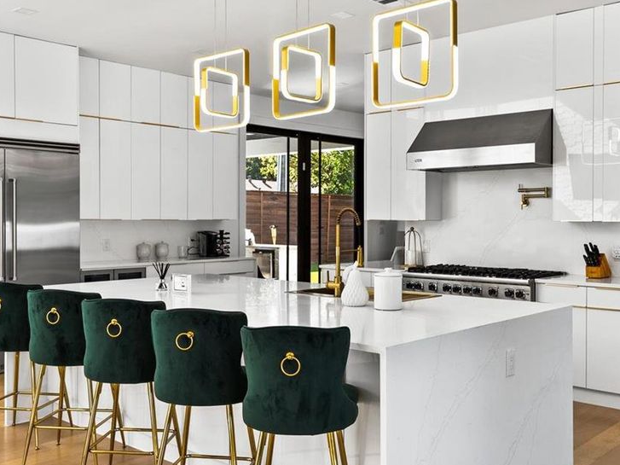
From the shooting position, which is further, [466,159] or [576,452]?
[466,159]

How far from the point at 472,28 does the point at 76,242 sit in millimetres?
3956

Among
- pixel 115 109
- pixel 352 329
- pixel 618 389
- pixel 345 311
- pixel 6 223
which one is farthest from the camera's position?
pixel 115 109

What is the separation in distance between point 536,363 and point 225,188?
204 inches

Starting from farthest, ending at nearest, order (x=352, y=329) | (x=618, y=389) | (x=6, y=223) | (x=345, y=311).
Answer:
(x=6, y=223) > (x=618, y=389) > (x=345, y=311) > (x=352, y=329)

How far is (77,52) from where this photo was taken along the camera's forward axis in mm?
6155

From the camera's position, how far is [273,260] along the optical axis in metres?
8.82

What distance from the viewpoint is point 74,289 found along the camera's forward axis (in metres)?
4.32

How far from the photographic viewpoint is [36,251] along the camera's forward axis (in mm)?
5903

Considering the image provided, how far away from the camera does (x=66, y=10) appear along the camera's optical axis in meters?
5.12

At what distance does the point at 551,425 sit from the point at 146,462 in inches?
83.7

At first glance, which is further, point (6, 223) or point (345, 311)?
point (6, 223)

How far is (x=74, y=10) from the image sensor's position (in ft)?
16.8

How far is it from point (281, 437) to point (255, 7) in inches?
128

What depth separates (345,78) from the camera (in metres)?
7.47

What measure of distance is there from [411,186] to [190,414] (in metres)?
3.42

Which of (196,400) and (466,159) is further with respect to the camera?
(466,159)

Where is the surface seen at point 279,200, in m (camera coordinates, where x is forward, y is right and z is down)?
(8.86, -0.40, -0.41)

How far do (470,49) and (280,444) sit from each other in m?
3.91

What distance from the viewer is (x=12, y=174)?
5742 millimetres

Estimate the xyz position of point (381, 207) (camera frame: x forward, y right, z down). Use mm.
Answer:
(6356, 675, -233)

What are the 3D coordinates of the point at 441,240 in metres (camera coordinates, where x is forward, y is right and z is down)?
(6.30, 1.23, 0.07)

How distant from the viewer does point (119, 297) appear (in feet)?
12.7
